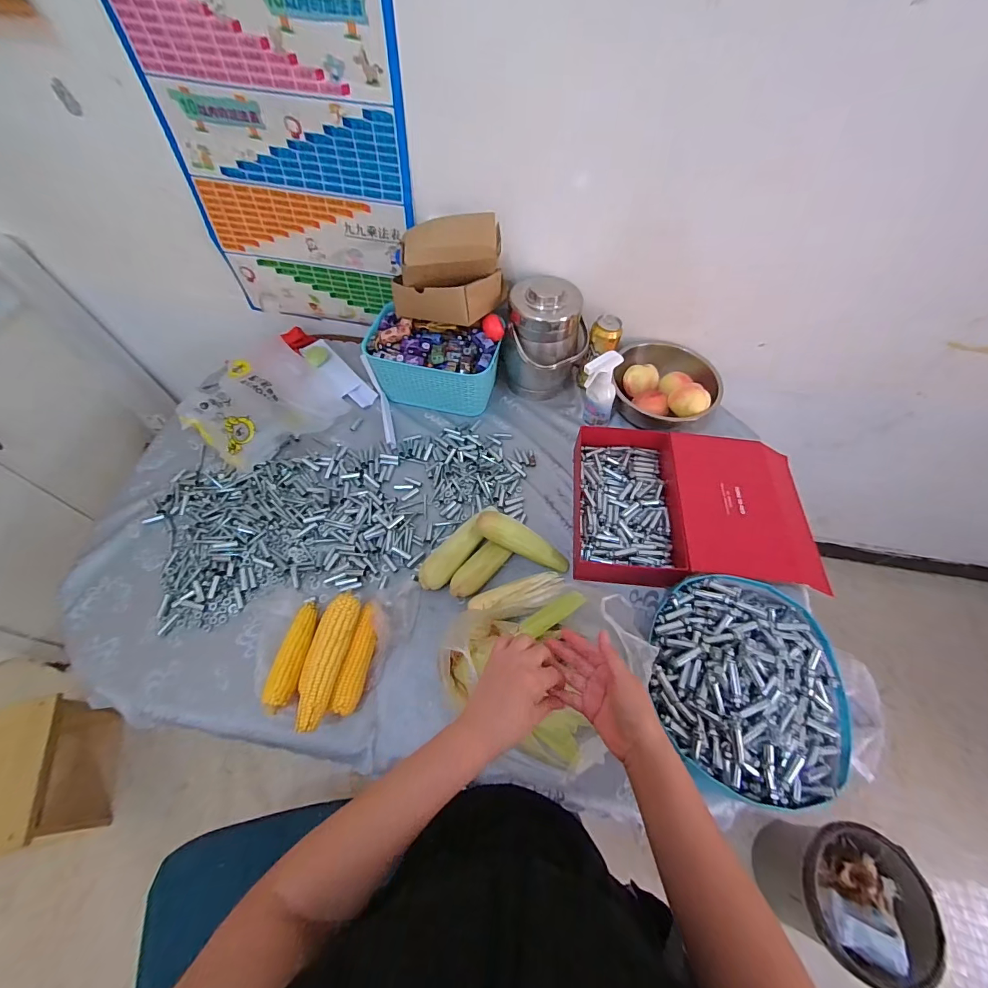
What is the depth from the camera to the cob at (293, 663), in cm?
65.2
